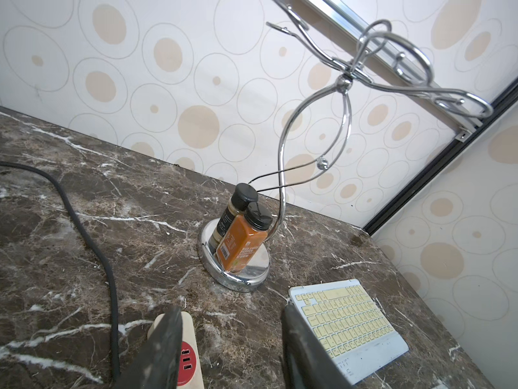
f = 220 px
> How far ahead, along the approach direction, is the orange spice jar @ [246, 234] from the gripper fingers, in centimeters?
Approximately 18.8cm.
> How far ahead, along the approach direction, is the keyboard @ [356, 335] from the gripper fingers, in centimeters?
Approximately 18.4cm.
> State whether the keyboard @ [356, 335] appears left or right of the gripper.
Right, as far as I can tell.
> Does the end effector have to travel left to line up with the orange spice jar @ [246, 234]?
No.
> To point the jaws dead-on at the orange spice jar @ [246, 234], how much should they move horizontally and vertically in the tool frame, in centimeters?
It's 2.4cm right and 9.8cm down in the gripper's frame.
